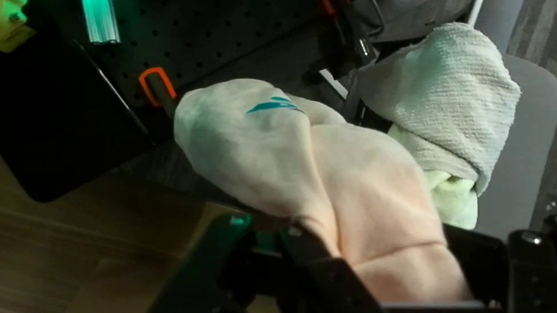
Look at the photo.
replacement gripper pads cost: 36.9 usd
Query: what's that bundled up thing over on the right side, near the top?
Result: it looks like a crumpled whitish towel or cloth.
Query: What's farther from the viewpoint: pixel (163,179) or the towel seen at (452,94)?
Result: pixel (163,179)
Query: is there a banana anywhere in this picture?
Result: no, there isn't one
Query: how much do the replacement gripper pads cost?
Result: the replacement gripper pads cost 36.9 usd.
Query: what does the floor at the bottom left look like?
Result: brown, wood-look flooring
